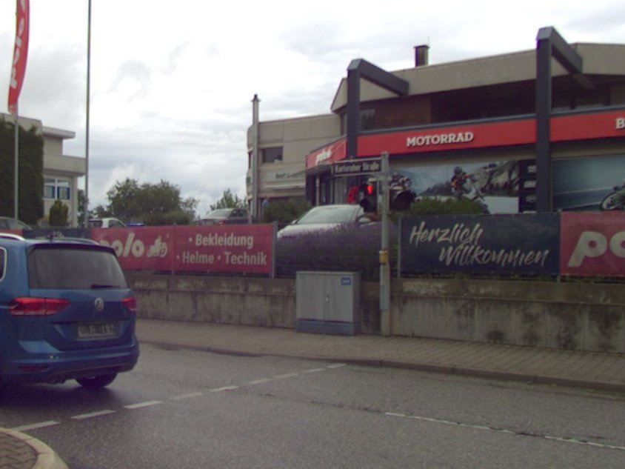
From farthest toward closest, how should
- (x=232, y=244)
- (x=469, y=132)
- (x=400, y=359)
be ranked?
1. (x=469, y=132)
2. (x=232, y=244)
3. (x=400, y=359)

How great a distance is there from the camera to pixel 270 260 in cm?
1465

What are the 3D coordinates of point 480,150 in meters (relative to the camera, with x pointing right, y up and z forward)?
(6.02, 3.03, 29.43)

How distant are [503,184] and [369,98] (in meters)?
10.3

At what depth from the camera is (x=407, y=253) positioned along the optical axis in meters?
13.4

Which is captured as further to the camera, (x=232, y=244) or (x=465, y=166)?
(x=465, y=166)

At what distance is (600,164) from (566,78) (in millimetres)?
7213

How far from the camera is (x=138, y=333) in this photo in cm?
634

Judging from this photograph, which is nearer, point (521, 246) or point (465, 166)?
point (521, 246)

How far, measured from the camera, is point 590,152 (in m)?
28.1

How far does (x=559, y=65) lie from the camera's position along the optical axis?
33745 mm

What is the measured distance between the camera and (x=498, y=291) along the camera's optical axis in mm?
12581

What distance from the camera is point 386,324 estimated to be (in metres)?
13.1

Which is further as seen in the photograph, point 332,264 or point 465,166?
point 465,166

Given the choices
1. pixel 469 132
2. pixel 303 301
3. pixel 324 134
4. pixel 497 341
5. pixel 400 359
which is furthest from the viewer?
pixel 324 134

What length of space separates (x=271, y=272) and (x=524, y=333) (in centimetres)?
470

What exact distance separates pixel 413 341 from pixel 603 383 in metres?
3.52

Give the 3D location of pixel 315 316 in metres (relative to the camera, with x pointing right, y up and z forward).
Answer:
(0.02, -1.43, 13.50)

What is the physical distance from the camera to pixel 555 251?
40.4 feet

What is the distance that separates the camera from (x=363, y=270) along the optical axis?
13.7 metres

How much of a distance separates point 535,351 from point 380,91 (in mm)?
26859

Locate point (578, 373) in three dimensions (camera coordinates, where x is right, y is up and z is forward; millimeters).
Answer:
(3249, -1703, 10211)

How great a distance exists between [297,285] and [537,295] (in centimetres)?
414
